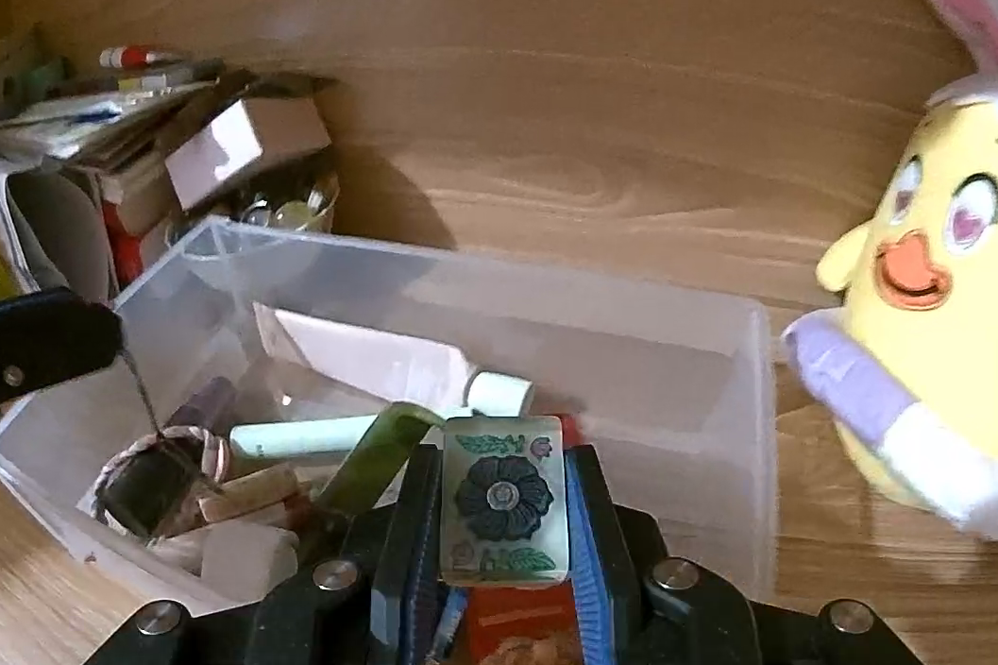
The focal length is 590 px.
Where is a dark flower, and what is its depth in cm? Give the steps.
Position in the image: (504, 497)
Endpoints: (455, 498), (551, 498)
Apparent span = 551 - 455 = 96 px
Physical span ≈ 1.9 cm
Depth = focal length * physical span / apparent span = 590 * 1.9 / 96 = 11.7 cm
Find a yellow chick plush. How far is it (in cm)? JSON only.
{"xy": [997, 288], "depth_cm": 13.5}
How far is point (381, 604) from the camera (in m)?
0.07
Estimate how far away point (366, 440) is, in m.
0.20
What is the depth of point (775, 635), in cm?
6.6
